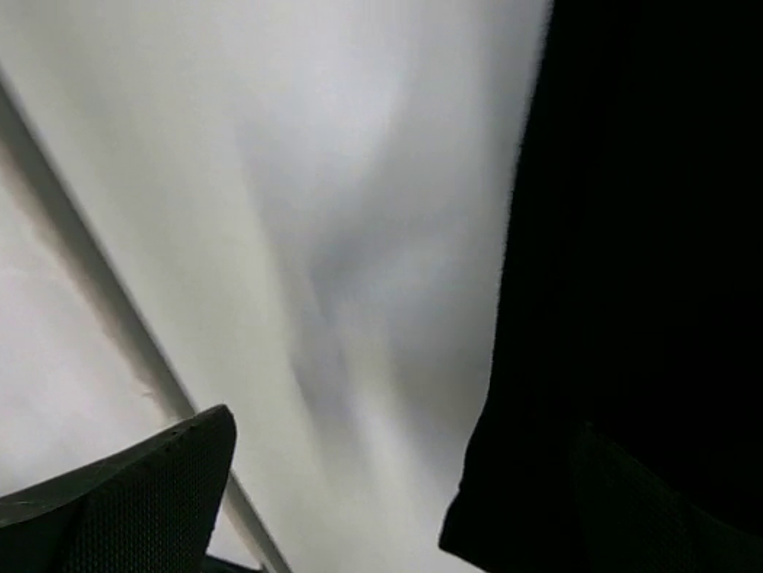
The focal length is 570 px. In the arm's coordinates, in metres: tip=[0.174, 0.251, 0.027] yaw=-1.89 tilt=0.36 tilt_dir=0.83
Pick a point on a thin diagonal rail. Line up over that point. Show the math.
Thin diagonal rail: at (89, 277)
Spot straight below the gripper: (422, 370)
Gap right in the image ≈ -0.116 m
Gap up in the image ≈ 0.006 m
Image right, in the arm's axes = (cos(yaw), sin(yaw)) = (cos(-1.89), sin(-1.89)) = (-0.314, -0.949)
Image up, in the arm's axes = (-sin(yaw), cos(yaw)) = (0.949, -0.314)
Move = gap right · image right + gap up · image up = -0.116 · (-0.314, -0.949) + 0.006 · (0.949, -0.314) = (0.042, 0.108) m
Goal = tip + move = (0.174, 0.251) + (0.042, 0.108) = (0.216, 0.359) m
Distance to move = √(0.042² + 0.108²) = 0.116 m
Lined up before moving (within 0.02 m)? 0.116 ≥ 0.02, so no
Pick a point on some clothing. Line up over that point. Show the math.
Clothing: at (699, 262)
Spot straight below the gripper: (422, 370)
Gap right in the image ≈ 0.059 m
Gap up in the image ≈ 0.050 m
Image right, in the arm's axes = (cos(yaw), sin(yaw)) = (cos(-1.89), sin(-1.89)) = (-0.314, -0.949)
Image up, in the arm's axes = (-sin(yaw), cos(yaw)) = (0.949, -0.314)
Move = gap right · image right + gap up · image up = 0.059 · (-0.314, -0.949) + 0.050 · (0.949, -0.314) = (0.029, -0.072) m
Goal = tip + move = (0.174, 0.251) + (0.029, -0.072) = (0.203, 0.179) m
Distance to move = √(0.029² + (-0.072)²) = 0.078 m
Lined up before moving (within 0.02 m)? 0.078 ≥ 0.02, so no
